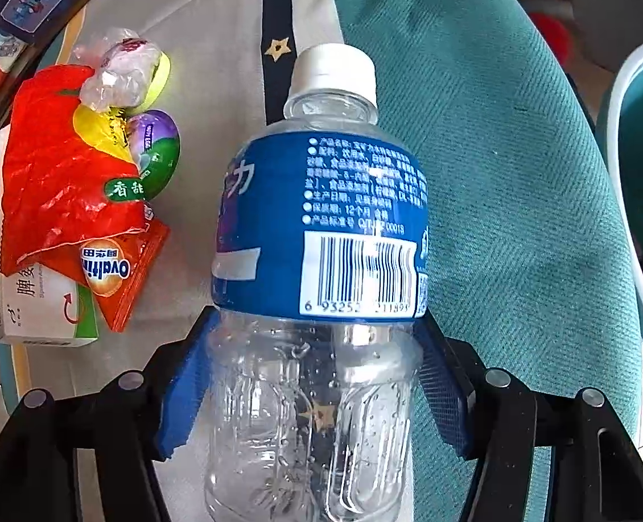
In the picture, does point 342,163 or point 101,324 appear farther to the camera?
point 101,324

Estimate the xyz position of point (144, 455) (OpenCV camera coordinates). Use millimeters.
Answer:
(-36, 41, 57)

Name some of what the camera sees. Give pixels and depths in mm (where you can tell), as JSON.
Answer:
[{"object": "orange Ovaltine sachet", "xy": [126, 269], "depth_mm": 162}, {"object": "clear crinkled wrapper", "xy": [120, 70]}, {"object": "clear plastic water bottle", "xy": [319, 258]}]

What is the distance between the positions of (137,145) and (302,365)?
0.160 meters

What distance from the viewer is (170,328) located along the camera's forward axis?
6.76 inches

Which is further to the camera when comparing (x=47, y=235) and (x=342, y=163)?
(x=47, y=235)

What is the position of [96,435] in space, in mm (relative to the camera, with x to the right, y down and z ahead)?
(-47, 39, 57)

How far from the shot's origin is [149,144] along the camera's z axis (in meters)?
0.173

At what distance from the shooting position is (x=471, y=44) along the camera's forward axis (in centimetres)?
12.4

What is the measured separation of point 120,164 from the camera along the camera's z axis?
0.501 ft

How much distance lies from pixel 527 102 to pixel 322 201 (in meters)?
0.104

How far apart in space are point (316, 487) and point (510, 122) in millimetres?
141

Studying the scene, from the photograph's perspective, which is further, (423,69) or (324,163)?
(423,69)

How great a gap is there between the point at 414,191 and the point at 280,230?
1.47 inches

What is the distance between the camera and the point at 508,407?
2.62 inches

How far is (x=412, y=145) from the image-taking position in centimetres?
13.2

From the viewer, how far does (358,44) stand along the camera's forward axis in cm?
14.6

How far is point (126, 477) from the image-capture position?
4.9cm
